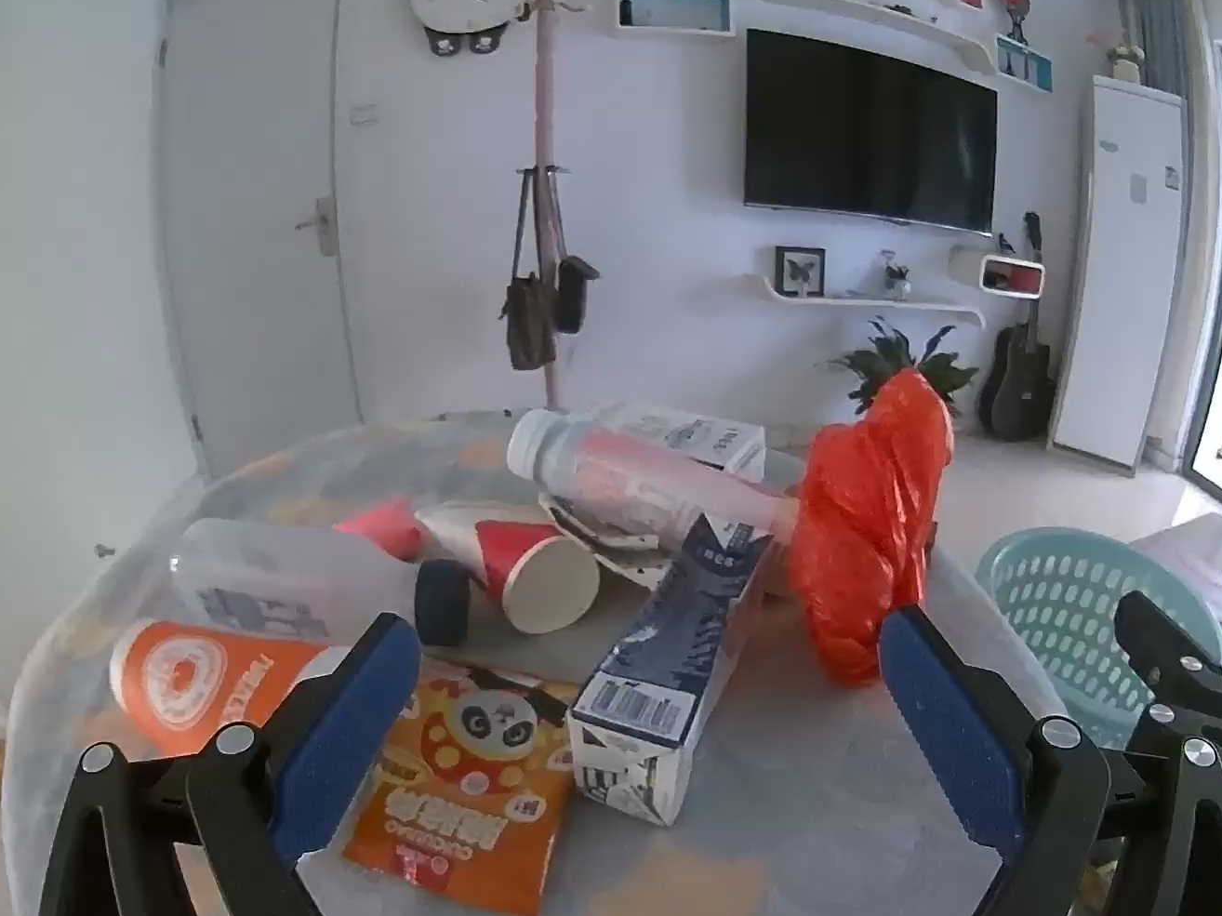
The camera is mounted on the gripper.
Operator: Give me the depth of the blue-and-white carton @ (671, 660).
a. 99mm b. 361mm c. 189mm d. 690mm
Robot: c. 189mm
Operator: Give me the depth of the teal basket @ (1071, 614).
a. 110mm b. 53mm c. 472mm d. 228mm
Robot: c. 472mm
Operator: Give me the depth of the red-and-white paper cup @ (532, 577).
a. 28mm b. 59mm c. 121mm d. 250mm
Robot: d. 250mm
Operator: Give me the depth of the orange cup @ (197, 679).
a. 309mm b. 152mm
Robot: b. 152mm
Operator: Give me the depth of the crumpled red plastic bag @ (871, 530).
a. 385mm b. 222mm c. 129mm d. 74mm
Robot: b. 222mm
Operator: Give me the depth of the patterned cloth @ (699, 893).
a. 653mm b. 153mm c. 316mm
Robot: b. 153mm
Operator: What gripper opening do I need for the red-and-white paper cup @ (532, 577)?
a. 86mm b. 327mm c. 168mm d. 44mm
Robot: d. 44mm
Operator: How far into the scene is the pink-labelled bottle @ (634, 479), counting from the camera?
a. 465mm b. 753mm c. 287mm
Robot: c. 287mm
